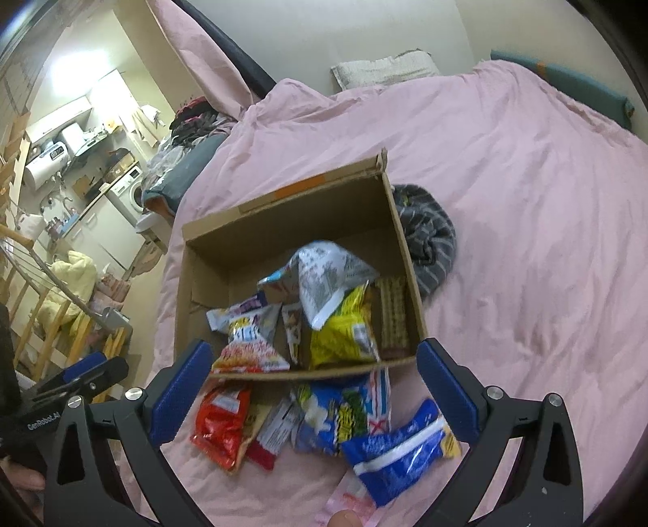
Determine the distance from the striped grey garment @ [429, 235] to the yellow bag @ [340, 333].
170 mm
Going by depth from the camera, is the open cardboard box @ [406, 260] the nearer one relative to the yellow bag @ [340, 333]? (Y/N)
Y
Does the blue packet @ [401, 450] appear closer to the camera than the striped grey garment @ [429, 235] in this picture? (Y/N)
Y
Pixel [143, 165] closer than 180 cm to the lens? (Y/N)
N
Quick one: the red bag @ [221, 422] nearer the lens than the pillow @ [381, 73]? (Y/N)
Y
